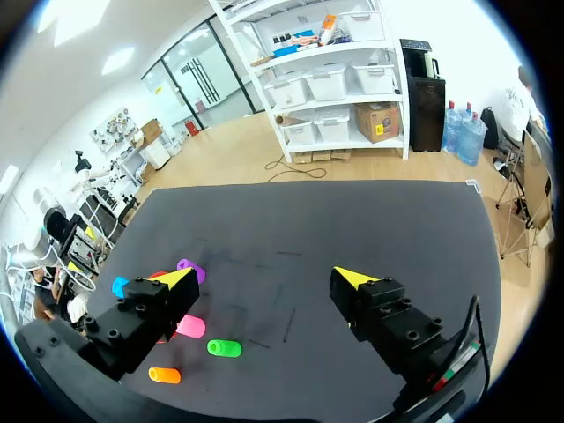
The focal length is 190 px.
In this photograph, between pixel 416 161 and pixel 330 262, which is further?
pixel 416 161

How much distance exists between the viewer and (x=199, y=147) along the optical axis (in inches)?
129.19

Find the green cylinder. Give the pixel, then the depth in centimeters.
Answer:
[223,348], 19.0 centimeters

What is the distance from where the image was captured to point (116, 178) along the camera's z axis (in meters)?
2.885

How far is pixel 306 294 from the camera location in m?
0.256

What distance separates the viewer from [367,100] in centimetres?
103.9

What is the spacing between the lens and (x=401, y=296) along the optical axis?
0.063m

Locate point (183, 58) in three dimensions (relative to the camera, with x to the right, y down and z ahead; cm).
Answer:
(-189.9, -321.3, 276.6)

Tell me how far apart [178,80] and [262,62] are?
3.476 metres

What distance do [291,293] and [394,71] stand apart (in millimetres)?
1518

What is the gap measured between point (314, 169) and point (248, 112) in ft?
8.955

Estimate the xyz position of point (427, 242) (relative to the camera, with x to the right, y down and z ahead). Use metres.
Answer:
(0.255, 0.060, 0.219)

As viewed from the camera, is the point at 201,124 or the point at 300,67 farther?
the point at 201,124

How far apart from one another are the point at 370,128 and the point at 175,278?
5.002ft

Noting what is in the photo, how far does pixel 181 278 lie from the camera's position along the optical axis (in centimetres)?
8.2

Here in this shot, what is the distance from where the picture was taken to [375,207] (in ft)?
1.001

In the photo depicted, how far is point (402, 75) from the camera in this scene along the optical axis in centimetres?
77.5

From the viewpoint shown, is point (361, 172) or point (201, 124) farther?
point (201, 124)
